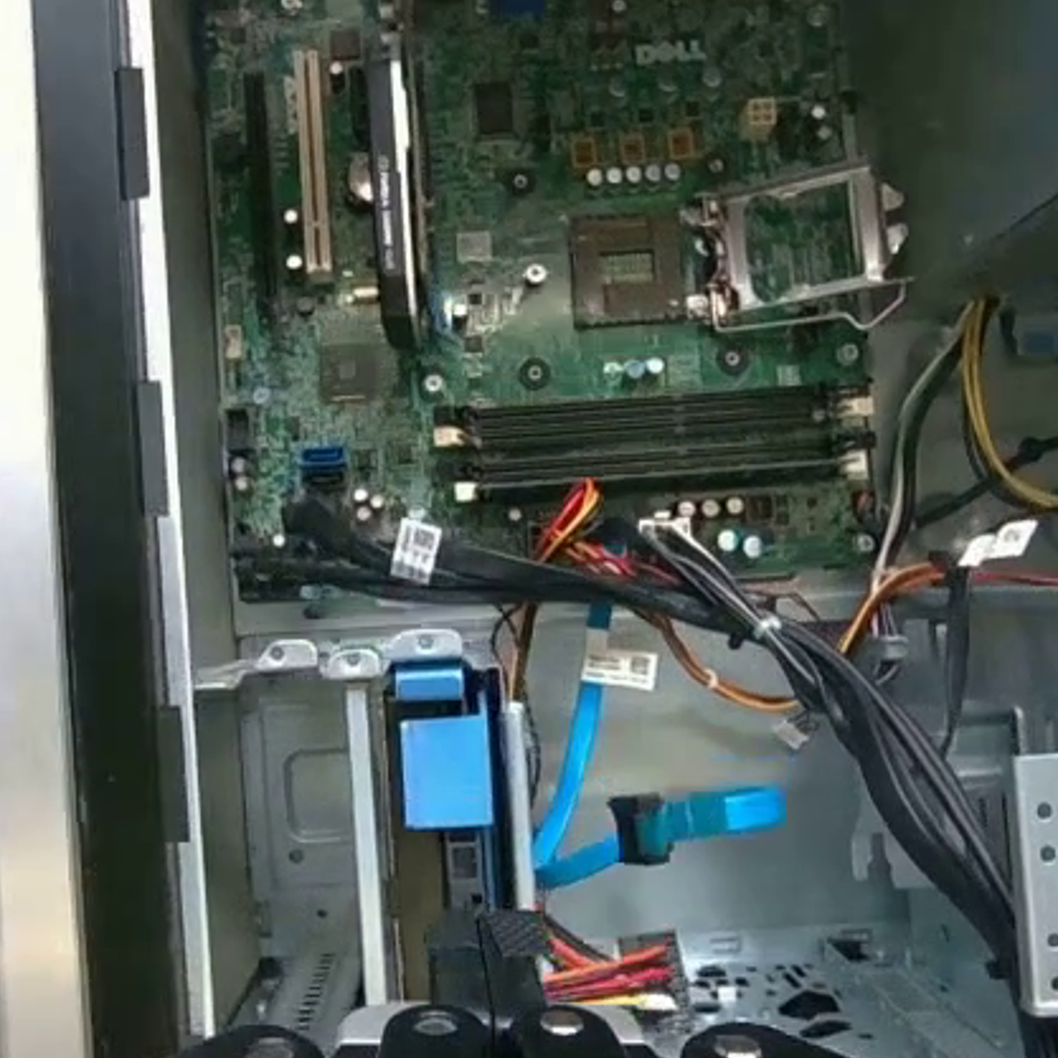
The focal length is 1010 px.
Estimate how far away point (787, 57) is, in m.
0.385
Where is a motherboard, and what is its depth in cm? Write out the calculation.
Position in the image: (541, 201)
Endpoints: (219, 263), (879, 263)
Apparent span = 879 - 219 = 660 px
True span ~ 24.5 cm
Distance = focal length * true span / apparent span = 1010 * 24.5 / 660 = 37.5 cm
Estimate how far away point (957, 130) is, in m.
0.316
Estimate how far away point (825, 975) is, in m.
0.366
